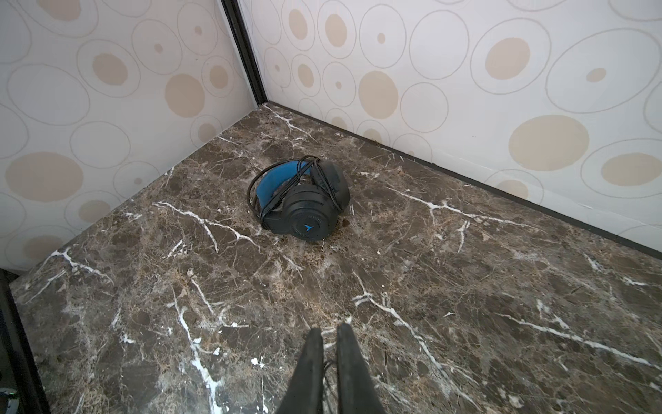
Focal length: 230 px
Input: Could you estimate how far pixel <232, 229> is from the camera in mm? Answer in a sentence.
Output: Pixel <232, 229> appears at a camera distance of 482 mm.
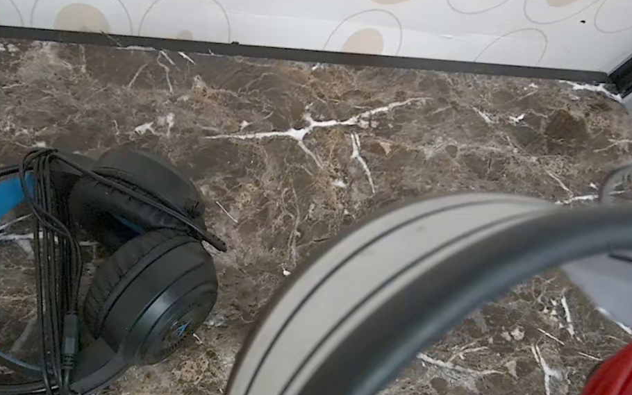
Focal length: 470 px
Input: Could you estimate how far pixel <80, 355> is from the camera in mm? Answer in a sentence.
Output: Pixel <80, 355> appears at a camera distance of 276 mm.
